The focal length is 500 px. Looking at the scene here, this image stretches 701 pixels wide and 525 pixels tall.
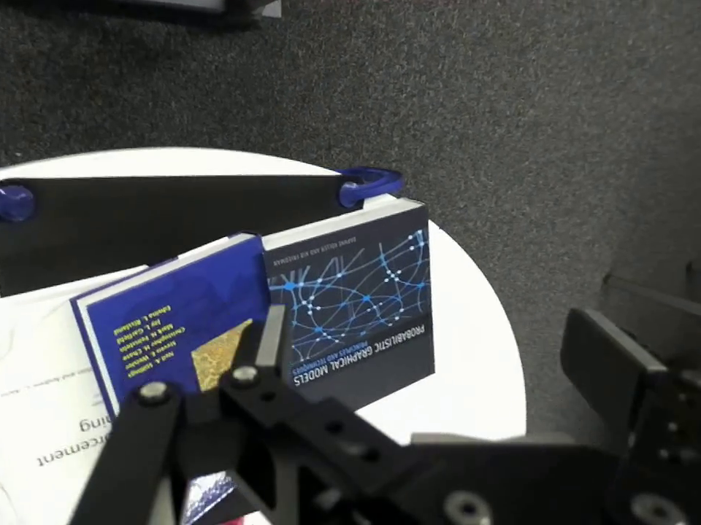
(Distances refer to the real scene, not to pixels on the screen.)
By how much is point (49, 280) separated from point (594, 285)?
2208 millimetres

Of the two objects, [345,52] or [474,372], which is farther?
[345,52]

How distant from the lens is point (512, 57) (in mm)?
1606

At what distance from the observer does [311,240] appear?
0.515 m

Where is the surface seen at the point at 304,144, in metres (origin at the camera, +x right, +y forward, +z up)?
(-0.124, 1.319, 0.315)

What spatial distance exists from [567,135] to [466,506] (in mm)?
1986

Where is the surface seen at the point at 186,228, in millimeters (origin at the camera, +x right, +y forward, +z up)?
(-164, 491, 34)

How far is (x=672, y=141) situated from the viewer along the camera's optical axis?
219.0cm

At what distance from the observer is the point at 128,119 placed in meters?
1.084

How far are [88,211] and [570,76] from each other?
1.760m

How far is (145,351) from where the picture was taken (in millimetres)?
418

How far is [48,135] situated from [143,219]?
733mm

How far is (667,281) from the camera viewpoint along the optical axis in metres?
2.519

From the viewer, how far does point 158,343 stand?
0.426 metres

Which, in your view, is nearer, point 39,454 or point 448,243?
point 39,454

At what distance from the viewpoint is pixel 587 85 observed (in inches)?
71.63

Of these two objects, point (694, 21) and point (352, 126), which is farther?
point (694, 21)
